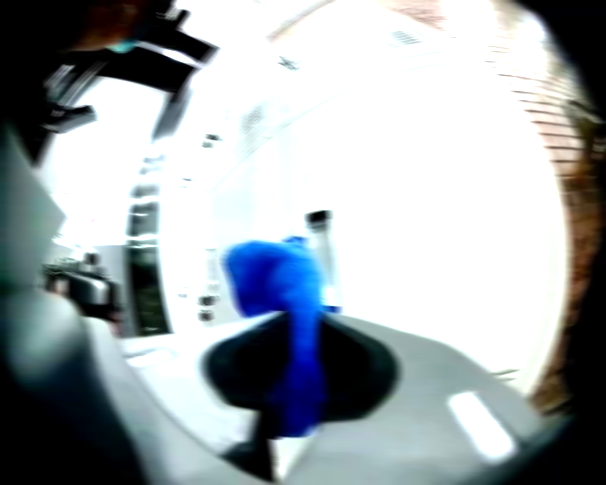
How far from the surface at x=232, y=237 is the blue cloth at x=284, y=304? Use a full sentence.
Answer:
The blue cloth at x=284, y=304 and the surface at x=232, y=237 are 19.5 cm apart.
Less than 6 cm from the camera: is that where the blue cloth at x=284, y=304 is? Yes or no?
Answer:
no
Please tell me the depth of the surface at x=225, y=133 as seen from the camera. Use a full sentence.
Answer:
The estimated depth of the surface at x=225, y=133 from the camera is 31.4 cm.
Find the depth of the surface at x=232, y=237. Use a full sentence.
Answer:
In this image, the depth of the surface at x=232, y=237 is roughly 24.7 cm.
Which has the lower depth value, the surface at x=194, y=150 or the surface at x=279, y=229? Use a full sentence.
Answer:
Depth-wise, of the surface at x=194, y=150 and the surface at x=279, y=229, the nearer is the surface at x=279, y=229.
